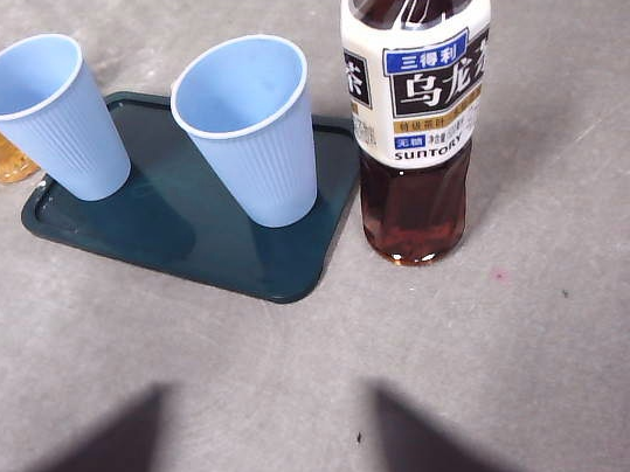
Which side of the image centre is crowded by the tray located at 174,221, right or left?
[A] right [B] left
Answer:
B
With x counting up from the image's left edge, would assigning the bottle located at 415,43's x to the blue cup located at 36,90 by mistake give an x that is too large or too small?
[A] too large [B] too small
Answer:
A
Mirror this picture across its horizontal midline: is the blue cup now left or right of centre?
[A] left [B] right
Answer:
A
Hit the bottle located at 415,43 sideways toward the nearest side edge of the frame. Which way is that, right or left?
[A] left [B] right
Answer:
B
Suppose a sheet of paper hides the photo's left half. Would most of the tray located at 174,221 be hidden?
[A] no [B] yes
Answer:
B
